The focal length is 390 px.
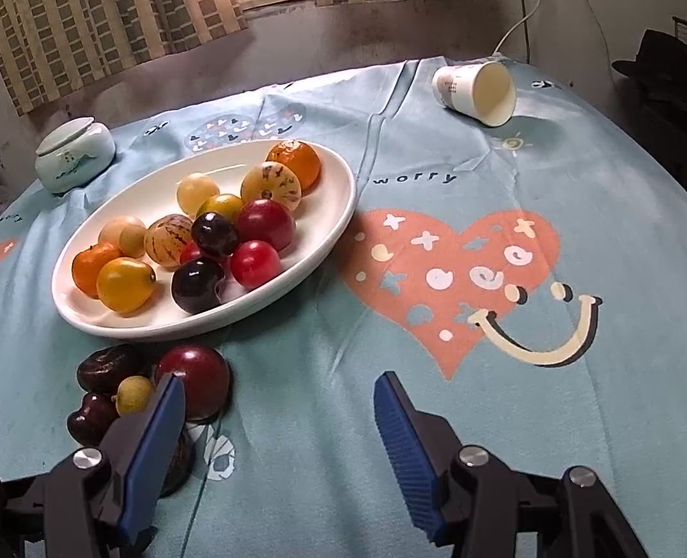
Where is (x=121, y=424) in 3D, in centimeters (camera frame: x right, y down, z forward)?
(-5.5, 3.7, 8.2)

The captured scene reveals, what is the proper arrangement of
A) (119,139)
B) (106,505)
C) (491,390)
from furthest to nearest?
(119,139) > (491,390) > (106,505)

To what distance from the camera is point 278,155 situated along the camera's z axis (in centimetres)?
31.0

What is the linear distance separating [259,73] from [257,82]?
1.12 inches

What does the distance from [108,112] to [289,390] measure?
129.0cm

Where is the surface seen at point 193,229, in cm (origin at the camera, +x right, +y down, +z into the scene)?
(-9.3, -3.1, 23.2)

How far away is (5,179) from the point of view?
1.18 m

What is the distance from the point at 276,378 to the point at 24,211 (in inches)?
21.88

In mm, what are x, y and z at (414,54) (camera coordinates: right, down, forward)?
(219, -619, 960)

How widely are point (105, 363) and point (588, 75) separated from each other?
4.372 ft

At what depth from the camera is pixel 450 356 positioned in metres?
0.20

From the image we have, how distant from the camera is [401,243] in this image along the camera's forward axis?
26.8cm

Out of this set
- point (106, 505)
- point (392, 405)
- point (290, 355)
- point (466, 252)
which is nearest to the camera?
point (106, 505)

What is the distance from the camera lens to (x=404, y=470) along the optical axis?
9.2cm

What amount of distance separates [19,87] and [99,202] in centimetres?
107.8

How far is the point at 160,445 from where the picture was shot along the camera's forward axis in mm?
86

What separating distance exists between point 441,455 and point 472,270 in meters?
0.17

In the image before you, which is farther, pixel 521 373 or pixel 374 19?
pixel 374 19

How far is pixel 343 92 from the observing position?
51.7 centimetres

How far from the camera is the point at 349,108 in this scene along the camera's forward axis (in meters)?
0.46

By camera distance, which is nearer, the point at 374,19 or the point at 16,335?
the point at 16,335

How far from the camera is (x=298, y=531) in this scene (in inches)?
5.62

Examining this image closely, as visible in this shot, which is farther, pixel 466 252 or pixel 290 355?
pixel 466 252
